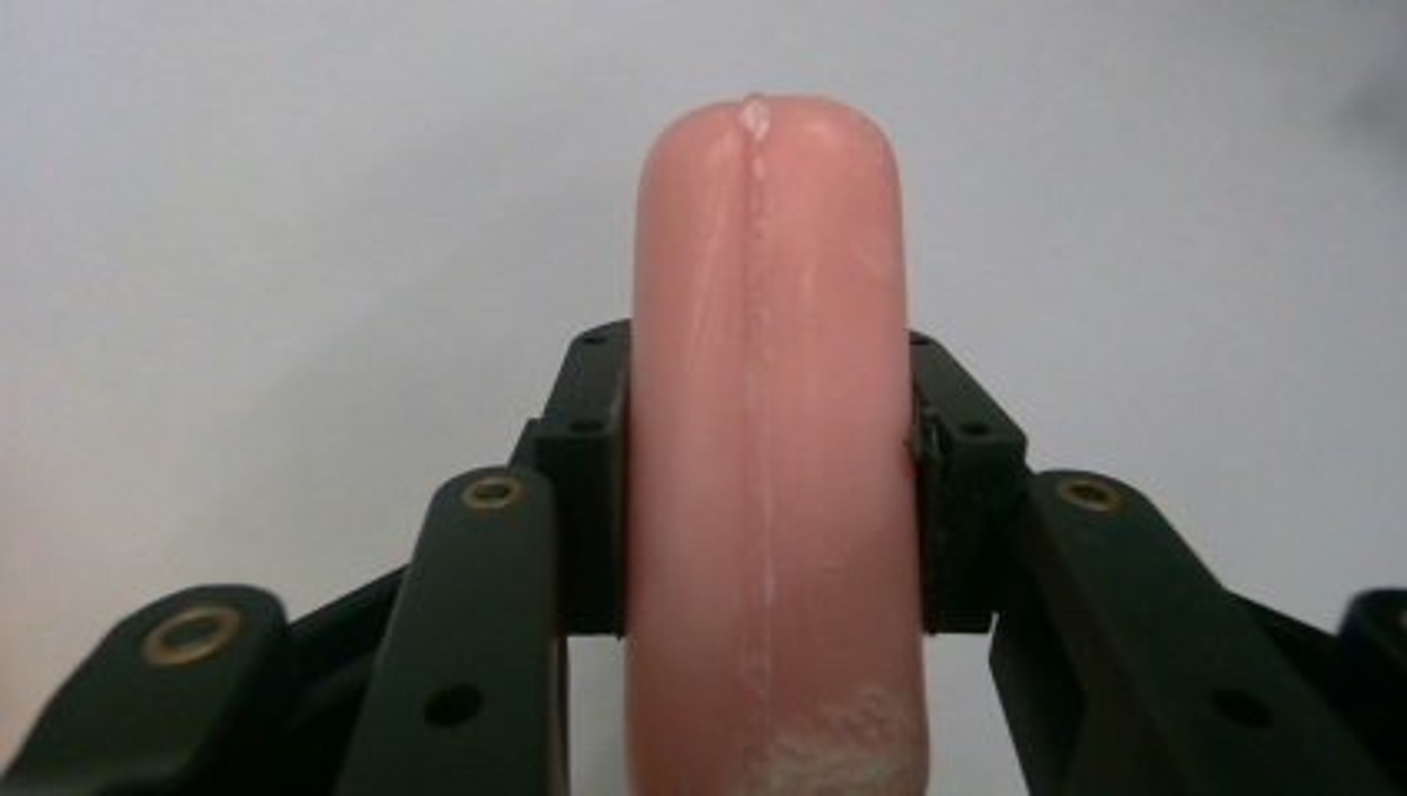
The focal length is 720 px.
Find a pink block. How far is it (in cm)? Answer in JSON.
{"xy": [774, 638], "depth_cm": 7.4}
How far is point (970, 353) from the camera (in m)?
0.202
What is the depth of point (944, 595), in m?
0.083
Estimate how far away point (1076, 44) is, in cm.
24.1
